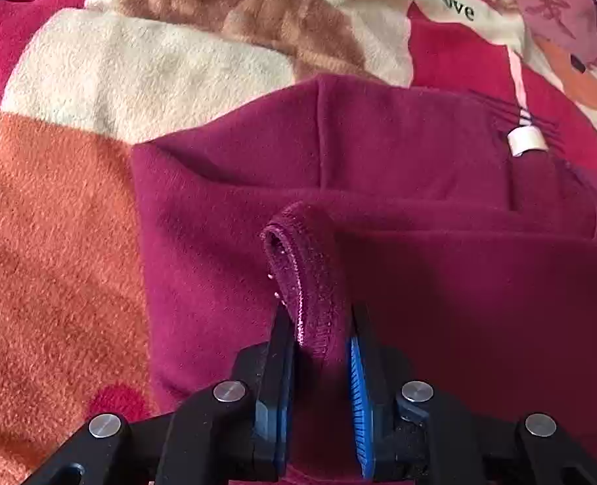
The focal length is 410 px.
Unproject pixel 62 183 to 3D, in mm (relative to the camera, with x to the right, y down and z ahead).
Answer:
(-102, -24, 152)

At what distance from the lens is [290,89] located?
6.19 inches

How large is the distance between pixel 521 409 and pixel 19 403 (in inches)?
7.85

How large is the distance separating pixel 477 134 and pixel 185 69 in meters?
0.150

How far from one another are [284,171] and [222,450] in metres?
0.113

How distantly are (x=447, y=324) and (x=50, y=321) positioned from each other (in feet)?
0.502

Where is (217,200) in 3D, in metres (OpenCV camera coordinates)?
(-0.028, -0.014, 0.138)

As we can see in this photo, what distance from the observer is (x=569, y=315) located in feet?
0.523

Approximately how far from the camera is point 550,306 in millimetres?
157

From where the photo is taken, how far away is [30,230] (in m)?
0.143

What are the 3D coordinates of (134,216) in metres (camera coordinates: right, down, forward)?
(-0.068, -0.010, 0.158)

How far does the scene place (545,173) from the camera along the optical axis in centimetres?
20.0

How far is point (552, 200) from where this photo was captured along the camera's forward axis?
195mm

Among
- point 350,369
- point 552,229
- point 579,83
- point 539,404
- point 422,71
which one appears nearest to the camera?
point 350,369

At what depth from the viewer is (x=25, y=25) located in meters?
0.150

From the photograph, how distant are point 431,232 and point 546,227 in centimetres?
8.3

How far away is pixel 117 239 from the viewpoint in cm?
15.4

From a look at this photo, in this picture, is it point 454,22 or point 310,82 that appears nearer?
point 310,82

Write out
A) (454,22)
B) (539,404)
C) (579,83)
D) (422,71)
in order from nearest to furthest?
(539,404), (422,71), (454,22), (579,83)

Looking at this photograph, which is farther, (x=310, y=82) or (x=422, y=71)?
(x=422, y=71)

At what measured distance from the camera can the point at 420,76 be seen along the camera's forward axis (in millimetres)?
299

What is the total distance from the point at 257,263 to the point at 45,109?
12.0cm

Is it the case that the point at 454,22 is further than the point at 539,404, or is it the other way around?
the point at 454,22
